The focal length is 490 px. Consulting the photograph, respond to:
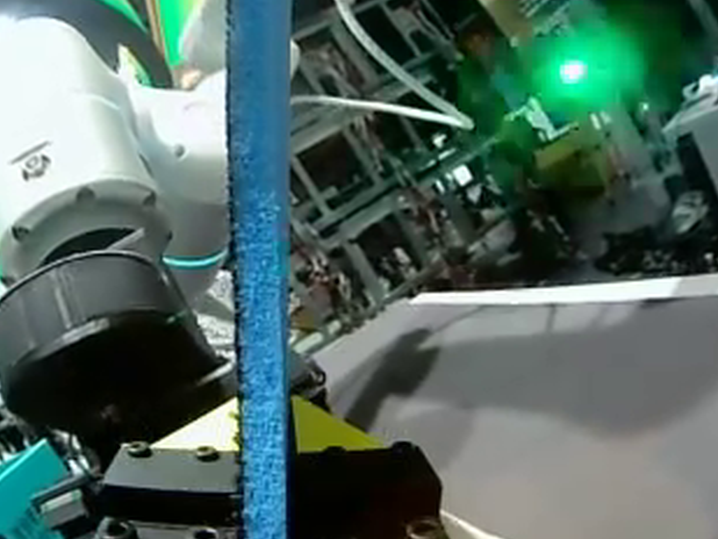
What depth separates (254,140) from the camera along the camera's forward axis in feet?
0.212

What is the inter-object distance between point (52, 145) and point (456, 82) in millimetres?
2598

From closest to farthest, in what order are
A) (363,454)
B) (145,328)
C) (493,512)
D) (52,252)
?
(363,454)
(145,328)
(52,252)
(493,512)

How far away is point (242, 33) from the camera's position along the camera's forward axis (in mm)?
61

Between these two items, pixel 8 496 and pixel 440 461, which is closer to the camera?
pixel 440 461

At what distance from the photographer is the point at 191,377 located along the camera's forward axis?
0.567ft

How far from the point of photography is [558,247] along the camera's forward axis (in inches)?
111.25

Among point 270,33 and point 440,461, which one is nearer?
point 270,33

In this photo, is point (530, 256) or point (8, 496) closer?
point (8, 496)

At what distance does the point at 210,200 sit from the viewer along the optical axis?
32.1cm

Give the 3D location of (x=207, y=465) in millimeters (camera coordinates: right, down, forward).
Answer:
(-26, 37, 82)

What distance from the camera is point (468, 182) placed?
280.2 centimetres

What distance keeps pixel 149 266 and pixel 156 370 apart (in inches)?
1.38

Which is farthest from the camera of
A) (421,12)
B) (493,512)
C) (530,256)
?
(530,256)

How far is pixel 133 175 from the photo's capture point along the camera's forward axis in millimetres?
205

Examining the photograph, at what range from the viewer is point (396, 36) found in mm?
2449

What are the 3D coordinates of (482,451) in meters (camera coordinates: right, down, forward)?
(0.092, 0.133, 0.334)

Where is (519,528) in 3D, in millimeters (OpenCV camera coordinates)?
(92, 144, 236)

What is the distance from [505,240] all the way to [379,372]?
8.995 feet

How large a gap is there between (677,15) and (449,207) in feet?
5.882

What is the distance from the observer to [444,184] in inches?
104.68

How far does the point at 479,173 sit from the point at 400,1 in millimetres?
1073

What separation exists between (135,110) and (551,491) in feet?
1.143
